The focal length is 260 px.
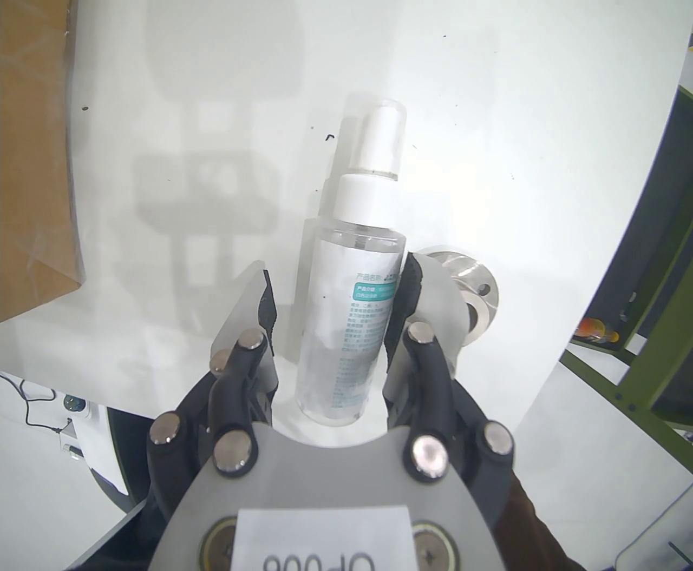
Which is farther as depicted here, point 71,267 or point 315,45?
point 71,267

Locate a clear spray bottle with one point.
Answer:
(353, 303)

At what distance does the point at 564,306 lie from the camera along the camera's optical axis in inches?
5.61

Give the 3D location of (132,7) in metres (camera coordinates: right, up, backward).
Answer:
(-0.092, 0.121, -0.103)

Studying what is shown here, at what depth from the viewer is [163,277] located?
144mm

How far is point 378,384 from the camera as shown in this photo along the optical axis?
16.4 cm

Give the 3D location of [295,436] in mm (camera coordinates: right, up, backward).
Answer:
(-29, -112, -178)

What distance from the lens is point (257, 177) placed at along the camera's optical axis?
125mm

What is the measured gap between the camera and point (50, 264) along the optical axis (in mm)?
128

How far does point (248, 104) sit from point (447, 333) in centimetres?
12.7

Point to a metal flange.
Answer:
(471, 294)

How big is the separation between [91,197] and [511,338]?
0.809 feet

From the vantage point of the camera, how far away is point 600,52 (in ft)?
0.340

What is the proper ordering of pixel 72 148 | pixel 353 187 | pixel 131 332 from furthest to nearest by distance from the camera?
1. pixel 131 332
2. pixel 72 148
3. pixel 353 187

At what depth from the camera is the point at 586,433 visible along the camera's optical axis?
0.963 m

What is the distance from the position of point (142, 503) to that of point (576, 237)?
37.18 inches

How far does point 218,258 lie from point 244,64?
9.2cm

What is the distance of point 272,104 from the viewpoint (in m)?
0.115

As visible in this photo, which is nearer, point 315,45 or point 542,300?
point 315,45
